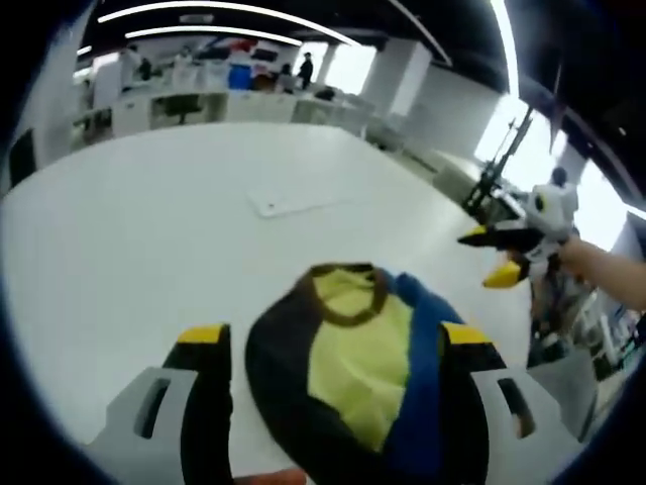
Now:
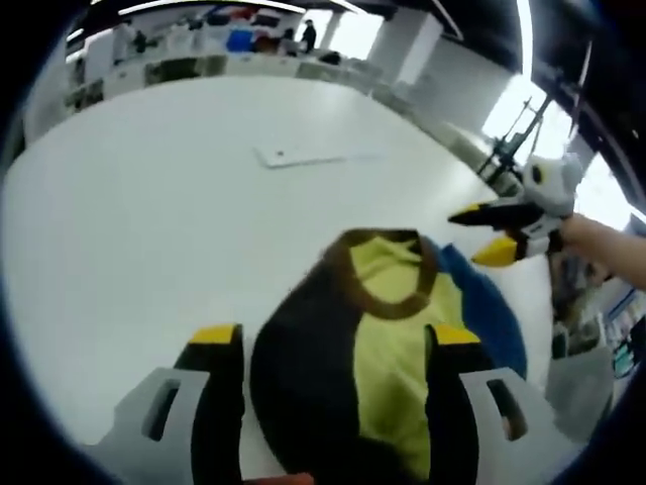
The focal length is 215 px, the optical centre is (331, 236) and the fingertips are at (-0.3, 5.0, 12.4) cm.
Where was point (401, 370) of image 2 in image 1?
[355, 368]
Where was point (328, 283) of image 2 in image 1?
[295, 303]
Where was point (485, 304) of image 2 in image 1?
[432, 317]
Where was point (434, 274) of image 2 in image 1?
[385, 295]
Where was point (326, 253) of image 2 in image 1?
[297, 282]
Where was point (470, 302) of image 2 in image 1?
[419, 316]
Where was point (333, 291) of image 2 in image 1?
[299, 309]
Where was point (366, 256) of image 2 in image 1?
[329, 283]
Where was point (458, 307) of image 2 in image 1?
[408, 320]
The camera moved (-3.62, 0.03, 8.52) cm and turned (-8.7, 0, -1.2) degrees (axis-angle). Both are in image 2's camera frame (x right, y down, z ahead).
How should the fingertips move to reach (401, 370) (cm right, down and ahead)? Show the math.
Same point in image 1: (355, 368)
Lens distortion: too large to triangulate
Estimated depth ≈ 14.1 cm
Right of the camera ≈ 5.5 cm
Down from the camera ≈ 10.7 cm
From the fingertips = (right, down, depth) − fingertips = (5.5, 10.7, 14.1) − (-0.3, 5.0, 12.4) = (5.8, 5.7, 1.7) cm
Between the fingers? no
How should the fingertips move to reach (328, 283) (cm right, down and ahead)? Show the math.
Same point in image 1: (295, 303)
Lens distortion: too large to triangulate
Estimated depth ≈ 15.2 cm
Right of the camera = (x − centre x) × depth ÷ focal length = (328 − 331) × 15.2 ÷ 215 = -0.2 cm
Down from the camera = (y − centre y) × depth ÷ focal length = (283 − 236) × 15.2 ÷ 215 = 3.3 cm
From the fingertips = (right, down, depth) − fingertips = (-0.2, 3.3, 15.2) − (-0.3, 5.0, 12.4) = (0.1, -1.7, 2.8) cm
Between the fingers? no
